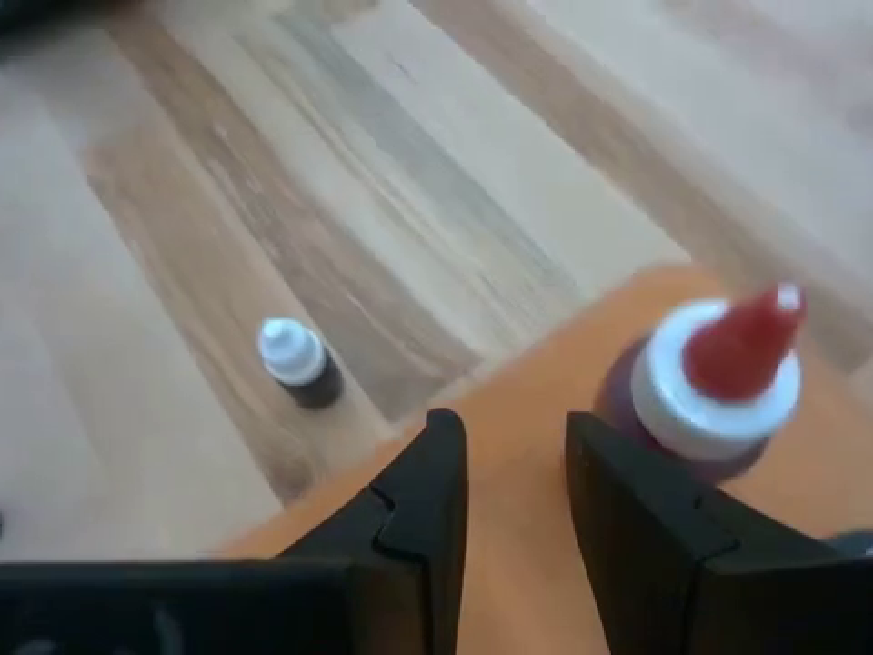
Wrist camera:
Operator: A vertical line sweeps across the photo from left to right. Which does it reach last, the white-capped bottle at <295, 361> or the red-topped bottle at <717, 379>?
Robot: The red-topped bottle
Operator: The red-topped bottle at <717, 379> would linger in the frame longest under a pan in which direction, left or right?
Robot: Right
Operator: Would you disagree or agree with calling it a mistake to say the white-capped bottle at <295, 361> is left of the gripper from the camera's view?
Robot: Disagree
